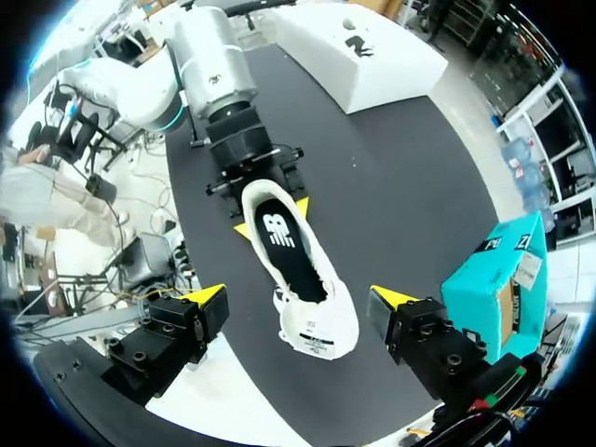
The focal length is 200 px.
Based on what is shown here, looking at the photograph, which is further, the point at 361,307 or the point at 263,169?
the point at 361,307

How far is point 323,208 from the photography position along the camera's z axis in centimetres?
33.6

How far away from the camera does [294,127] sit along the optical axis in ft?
1.21

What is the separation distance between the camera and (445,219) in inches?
13.06

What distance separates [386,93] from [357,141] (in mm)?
145

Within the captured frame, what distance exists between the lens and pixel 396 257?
319mm

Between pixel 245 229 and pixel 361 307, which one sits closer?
pixel 245 229

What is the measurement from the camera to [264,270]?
31.7cm

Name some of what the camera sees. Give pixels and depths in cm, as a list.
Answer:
- black insole (281, 238): 29.0 cm

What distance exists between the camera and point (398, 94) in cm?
35.5

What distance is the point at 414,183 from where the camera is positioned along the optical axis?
1.132ft

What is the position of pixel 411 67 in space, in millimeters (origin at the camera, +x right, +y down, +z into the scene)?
(225, -307, 261)

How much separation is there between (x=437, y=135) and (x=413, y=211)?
0.23 m

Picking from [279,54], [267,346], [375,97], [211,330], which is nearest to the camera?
[211,330]

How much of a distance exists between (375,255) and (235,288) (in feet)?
0.82

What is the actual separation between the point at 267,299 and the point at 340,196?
0.22 metres

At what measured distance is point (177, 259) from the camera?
919 millimetres

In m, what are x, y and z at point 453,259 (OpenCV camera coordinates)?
(0.325, 0.084, 0.316)
